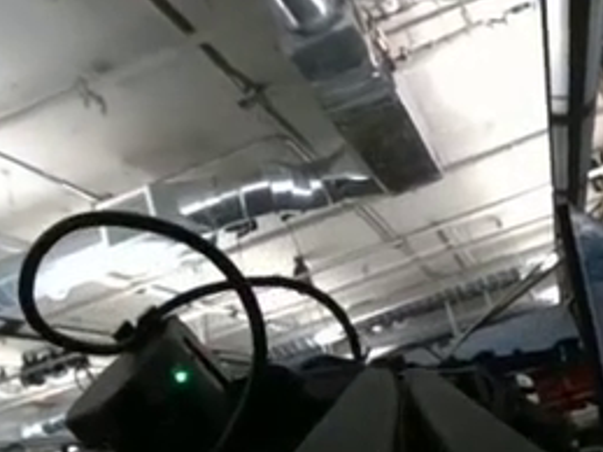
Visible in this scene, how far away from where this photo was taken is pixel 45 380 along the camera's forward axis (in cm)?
572.8

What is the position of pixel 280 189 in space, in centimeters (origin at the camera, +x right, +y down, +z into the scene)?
(-11.1, -19.3, 415.8)

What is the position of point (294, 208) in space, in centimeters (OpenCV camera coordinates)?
(-3.5, -9.3, 424.3)

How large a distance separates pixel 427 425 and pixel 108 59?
336.3 cm

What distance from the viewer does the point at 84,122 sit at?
363.4 centimetres

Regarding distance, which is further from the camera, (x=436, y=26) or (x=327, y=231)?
(x=327, y=231)

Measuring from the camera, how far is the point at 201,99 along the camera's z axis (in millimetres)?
3695

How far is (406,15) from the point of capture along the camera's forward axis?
3.41m

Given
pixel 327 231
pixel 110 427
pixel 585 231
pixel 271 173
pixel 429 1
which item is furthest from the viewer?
pixel 327 231

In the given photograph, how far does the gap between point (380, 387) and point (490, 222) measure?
5665mm

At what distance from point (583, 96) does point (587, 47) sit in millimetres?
360

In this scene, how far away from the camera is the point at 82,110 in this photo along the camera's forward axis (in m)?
3.54

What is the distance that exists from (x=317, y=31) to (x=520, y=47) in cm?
129.6

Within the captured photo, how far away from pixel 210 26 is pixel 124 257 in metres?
1.55

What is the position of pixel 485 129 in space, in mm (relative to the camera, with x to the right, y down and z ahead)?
(1075, -560, 4402)

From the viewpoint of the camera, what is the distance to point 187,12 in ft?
10.32

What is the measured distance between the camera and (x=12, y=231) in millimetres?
4307

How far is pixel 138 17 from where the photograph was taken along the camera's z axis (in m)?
3.09

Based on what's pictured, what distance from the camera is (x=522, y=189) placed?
526.5 centimetres

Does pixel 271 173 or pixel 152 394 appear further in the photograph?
pixel 271 173

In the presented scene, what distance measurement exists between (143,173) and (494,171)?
7.433ft

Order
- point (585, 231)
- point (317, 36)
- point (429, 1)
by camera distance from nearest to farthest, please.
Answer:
point (585, 231) → point (317, 36) → point (429, 1)

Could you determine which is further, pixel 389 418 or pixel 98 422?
pixel 98 422
